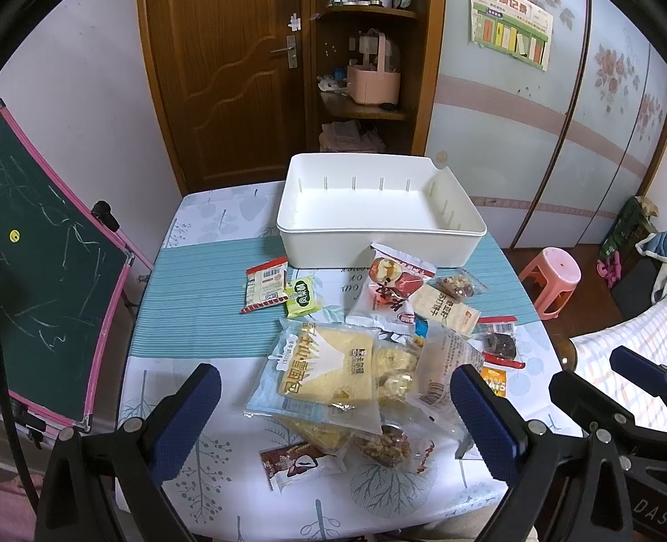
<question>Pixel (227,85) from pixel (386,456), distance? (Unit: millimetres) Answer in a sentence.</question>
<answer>Pixel (227,85) and pixel (386,456) are 1651 millimeters apart.</answer>
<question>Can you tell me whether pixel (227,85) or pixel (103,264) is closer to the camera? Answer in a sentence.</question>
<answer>Between pixel (227,85) and pixel (103,264), the one closer to the camera is pixel (103,264).</answer>
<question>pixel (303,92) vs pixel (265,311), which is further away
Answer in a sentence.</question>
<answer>Between pixel (265,311) and pixel (303,92), the one that lies farther from the camera is pixel (303,92).</answer>
